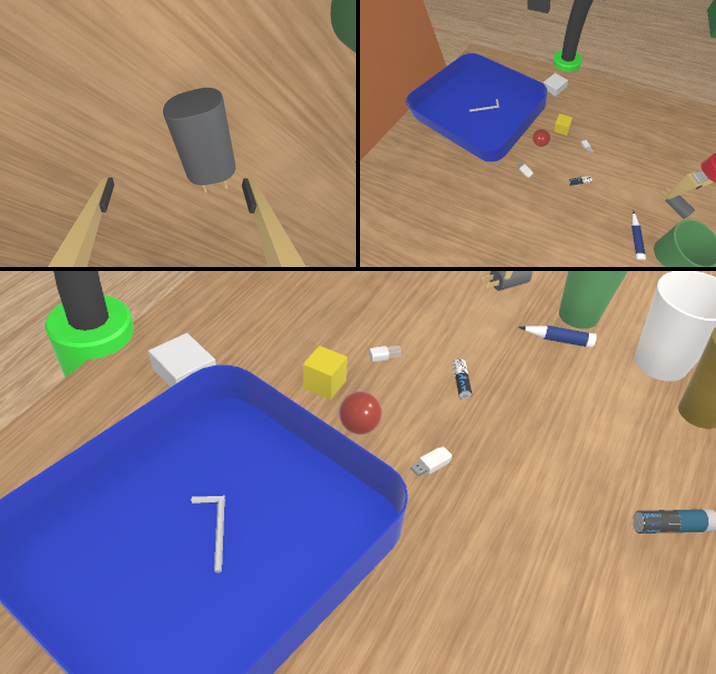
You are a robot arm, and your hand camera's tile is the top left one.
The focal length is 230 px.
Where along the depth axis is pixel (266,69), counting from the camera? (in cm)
10.9 centimeters
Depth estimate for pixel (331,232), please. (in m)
0.197 meters
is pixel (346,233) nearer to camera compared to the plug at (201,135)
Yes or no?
no
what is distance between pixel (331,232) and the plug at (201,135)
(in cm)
17.6 centimeters
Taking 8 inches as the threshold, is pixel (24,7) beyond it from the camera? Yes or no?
no
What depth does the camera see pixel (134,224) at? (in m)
0.189 meters
